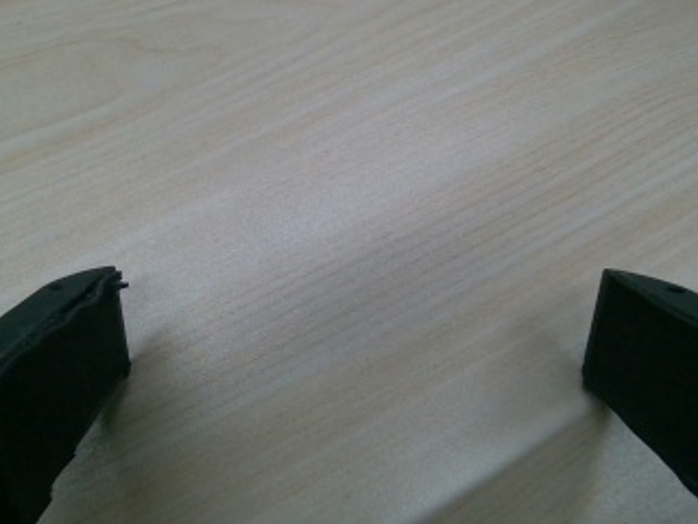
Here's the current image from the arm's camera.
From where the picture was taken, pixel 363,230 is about 112mm away.
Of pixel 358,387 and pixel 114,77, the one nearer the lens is pixel 358,387.
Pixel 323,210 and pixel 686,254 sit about 84mm from each other.
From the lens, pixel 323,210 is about 114mm away.
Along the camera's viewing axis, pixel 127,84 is 127mm out.
